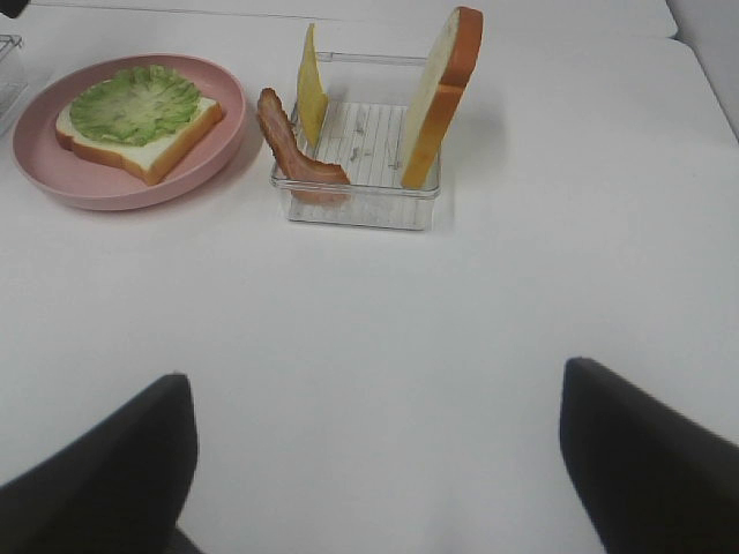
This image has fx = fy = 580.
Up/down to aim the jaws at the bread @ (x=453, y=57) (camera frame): up
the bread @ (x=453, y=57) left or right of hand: right
